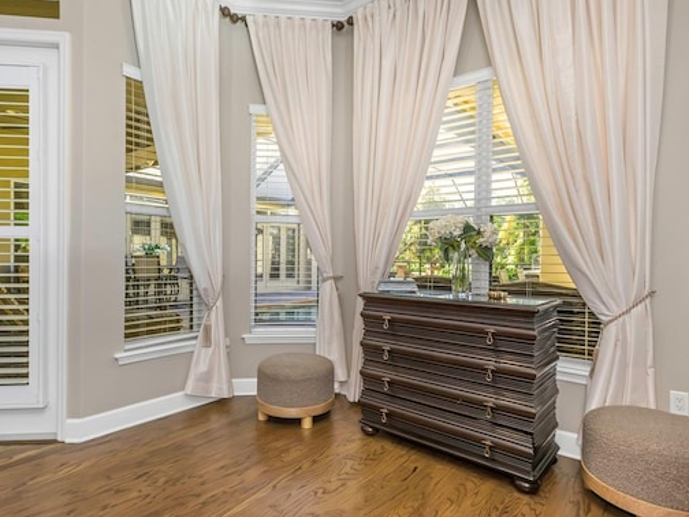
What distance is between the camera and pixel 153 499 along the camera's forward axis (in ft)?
6.64

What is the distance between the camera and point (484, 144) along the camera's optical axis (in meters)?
2.85

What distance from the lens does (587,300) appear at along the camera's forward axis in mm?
2352

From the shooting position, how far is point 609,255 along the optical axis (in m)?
2.25

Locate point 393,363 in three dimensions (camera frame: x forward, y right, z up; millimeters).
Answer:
(2653, 314, -679)

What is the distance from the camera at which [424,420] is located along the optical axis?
247 centimetres

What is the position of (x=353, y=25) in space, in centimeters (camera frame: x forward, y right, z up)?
(338, 7, 197)

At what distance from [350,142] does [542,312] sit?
211 centimetres

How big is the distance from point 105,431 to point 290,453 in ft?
4.30

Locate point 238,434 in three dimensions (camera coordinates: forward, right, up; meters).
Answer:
(2.75, -0.72, -1.19)

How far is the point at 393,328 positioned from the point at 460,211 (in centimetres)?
102

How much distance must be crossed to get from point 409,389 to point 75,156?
2637 mm

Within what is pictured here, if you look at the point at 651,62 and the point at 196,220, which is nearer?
the point at 651,62

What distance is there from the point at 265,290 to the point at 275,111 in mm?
1551

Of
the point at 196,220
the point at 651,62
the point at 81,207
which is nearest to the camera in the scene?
the point at 651,62

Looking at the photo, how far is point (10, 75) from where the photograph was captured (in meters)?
2.59

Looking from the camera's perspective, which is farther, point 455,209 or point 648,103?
point 455,209

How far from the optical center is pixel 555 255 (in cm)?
258

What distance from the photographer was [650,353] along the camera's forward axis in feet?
7.27

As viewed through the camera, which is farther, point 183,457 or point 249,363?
point 249,363

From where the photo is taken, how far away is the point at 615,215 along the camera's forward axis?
2.22 metres

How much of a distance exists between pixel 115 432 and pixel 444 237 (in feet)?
8.44

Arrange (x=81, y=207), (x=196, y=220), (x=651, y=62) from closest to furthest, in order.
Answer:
(x=651, y=62) < (x=81, y=207) < (x=196, y=220)
